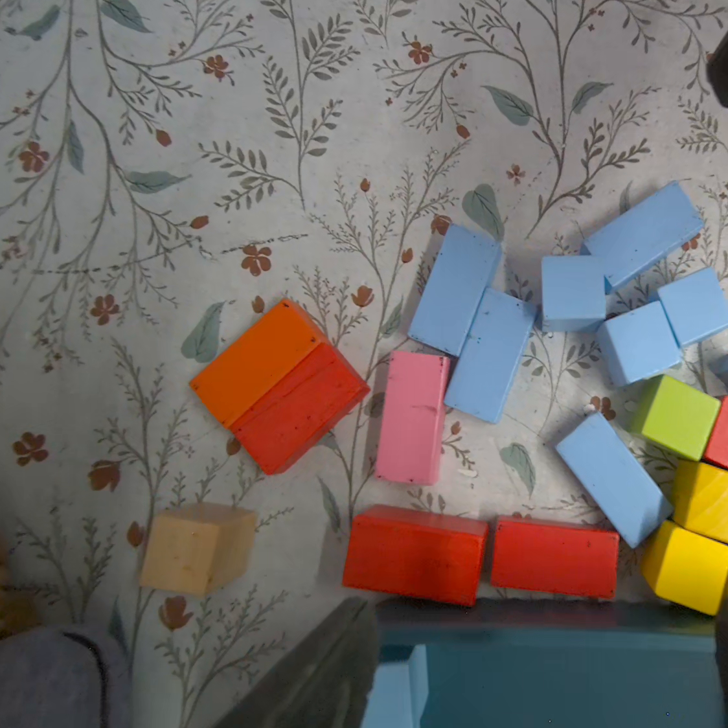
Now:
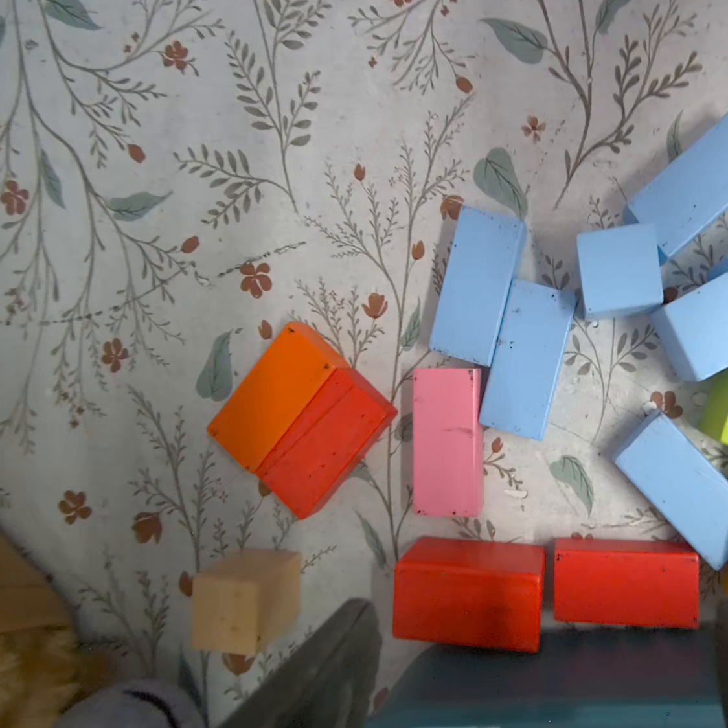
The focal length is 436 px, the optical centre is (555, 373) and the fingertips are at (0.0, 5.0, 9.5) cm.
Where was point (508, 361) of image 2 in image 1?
[474, 353]
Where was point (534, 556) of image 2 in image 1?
[478, 527]
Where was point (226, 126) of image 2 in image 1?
[251, 129]
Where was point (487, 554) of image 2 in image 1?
[436, 522]
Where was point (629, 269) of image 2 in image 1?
[580, 290]
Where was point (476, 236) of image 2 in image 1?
[459, 249]
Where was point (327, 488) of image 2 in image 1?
[297, 449]
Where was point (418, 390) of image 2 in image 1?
[393, 370]
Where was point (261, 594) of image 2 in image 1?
[219, 539]
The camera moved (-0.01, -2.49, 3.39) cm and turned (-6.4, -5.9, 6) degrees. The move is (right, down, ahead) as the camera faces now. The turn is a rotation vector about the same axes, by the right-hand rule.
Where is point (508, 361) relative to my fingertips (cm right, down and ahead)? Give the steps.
Match in image 1: (474, 353)
Lens distortion: small
With the camera's turn undone = (474, 353) rotated by (6.4, 5.9, -6) degrees = (515, 311)
Parallax in y = 311 - 361 = -50 px
Pixels from centre = 311 - 373 = -62 px
Depth = (focal length · move down - pixels from centre · move ahead) / parallax = (436 · (-2.49) - (-62) · 3.39) / (-50) = (-1085.64 - (-210.18)) / (-50) = -875.46 / (-50) = 17.5 cm
Right of the camera = (x - centre x) · depth / focal length = (508 - 555) · 17.5 / 436 = -1.9 cm
Down from the camera = (y - centre y) · depth / focal length = (361 - 373) · 17.5 / 436 = -0.5 cm
From the fingertips = (right, down, depth) - fingertips = (-1.9, -0.5, 17.5) - (0.0, 5.0, 9.5) = (-1.9, -5.5, 8.0) cm
Between the fingers? no
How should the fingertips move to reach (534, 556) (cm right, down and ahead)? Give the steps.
Match in image 1: (478, 527)
Lens distortion: small
With the camera's turn undone = (478, 527) rotated by (6.4, 5.9, -6) degrees = (539, 477)
Parallax in y = 477 - 556 = -79 px
Pixels from centre = 477 - 373 = 104 px
Depth = (focal length · move down - pixels from centre · move ahead) / parallax = (436 · (-2.49) - 104 · 3.39) / (-79) = (-1085.64 - 352.56) / (-79) = -1438.2 / (-79) = 18.2 cm
Right of the camera ≈ -0.9 cm
Down from the camera ≈ 7.2 cm
From the fingertips = (right, down, depth) - fingertips = (-0.9, 7.2, 18.2) - (0.0, 5.0, 9.5) = (-0.9, 2.2, 8.7) cm
Between the fingers? no
